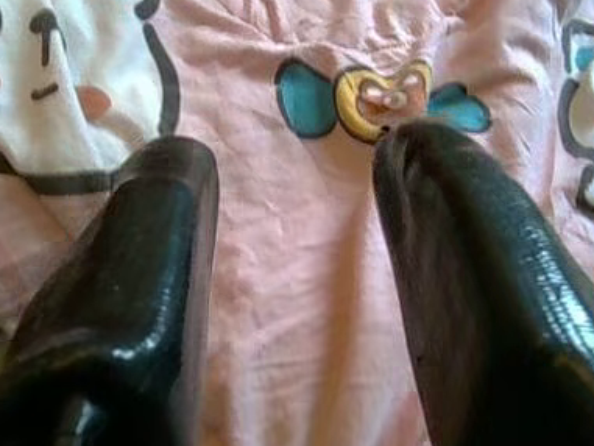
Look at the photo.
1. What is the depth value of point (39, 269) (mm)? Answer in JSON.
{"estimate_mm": 295}
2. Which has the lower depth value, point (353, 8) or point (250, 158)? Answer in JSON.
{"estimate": "point (250, 158)"}
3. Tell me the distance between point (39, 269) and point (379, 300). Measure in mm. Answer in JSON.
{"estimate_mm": 163}
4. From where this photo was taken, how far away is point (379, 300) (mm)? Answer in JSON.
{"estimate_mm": 299}
